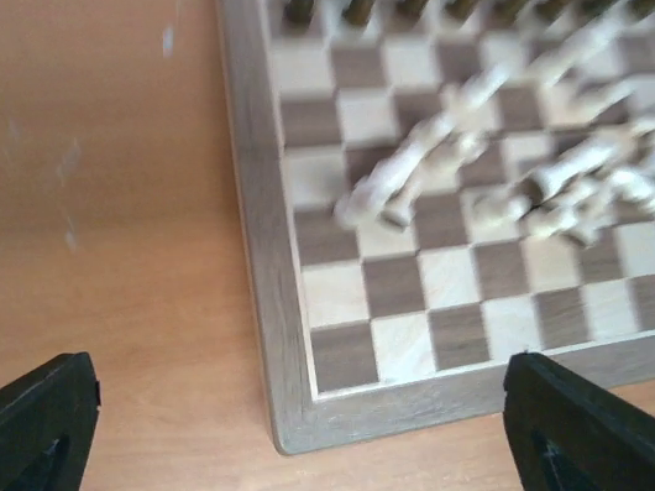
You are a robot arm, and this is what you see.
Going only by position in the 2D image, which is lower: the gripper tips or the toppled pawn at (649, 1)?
the gripper tips
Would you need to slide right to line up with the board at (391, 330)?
yes
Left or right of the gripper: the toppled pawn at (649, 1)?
right
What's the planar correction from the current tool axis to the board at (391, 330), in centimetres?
right by 4.5 cm; down by 8.3 cm
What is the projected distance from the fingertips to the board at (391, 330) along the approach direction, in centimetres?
11.9 cm
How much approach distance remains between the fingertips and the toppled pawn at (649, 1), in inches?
9.5 in
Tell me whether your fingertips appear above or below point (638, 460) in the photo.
above
